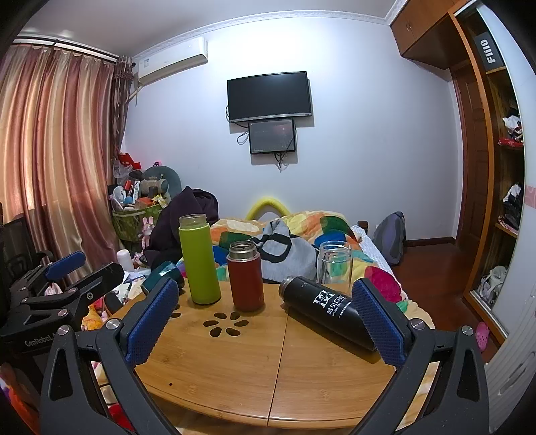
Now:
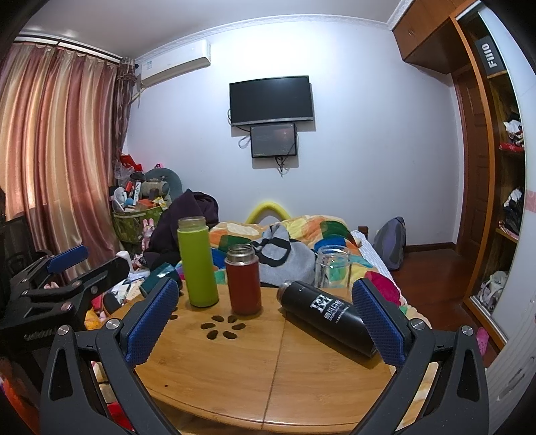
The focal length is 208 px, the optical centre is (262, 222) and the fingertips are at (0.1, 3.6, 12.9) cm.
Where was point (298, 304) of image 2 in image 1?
[300, 300]
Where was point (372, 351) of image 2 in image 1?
[374, 345]
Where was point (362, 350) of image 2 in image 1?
[364, 344]
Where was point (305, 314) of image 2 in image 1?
[307, 309]
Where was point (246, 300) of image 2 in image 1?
[248, 297]
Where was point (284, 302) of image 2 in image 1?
[286, 298]
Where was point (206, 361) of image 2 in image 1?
[209, 358]
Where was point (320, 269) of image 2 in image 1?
[321, 264]
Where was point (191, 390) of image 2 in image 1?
[195, 388]
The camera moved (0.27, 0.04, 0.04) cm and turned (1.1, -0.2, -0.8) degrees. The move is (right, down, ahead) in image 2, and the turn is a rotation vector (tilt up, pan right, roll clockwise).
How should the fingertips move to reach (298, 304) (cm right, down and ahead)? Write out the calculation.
In image 1: (300, 300)
Lens distortion: small
Corrected for the turn = (300, 300) rotated by (-1.1, 0.2, 0.8) degrees = (300, 305)
Parallax in x = 300 - 298 = 2 px, too small to triangulate
Depth by eye ≈ 32.4 cm
Right of the camera ≈ 6.0 cm
Down from the camera ≈ 13.8 cm
From the fingertips = (right, down, depth) - fingertips = (6.0, 13.8, 32.4) - (0.1, 3.6, 12.9) = (5.9, 10.2, 19.5) cm
Between the fingers? no
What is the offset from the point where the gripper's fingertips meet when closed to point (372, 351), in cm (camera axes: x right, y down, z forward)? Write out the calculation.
In image 1: (374, 345)
Lens distortion: too large to triangulate
Depth by eye ≈ 20.8 cm
Right of the camera ≈ 14.5 cm
Down from the camera ≈ 17.2 cm
From the fingertips = (right, down, depth) - fingertips = (14.5, 17.2, 20.8) - (0.1, 3.6, 12.9) = (14.4, 13.6, 7.9) cm
Between the fingers? no
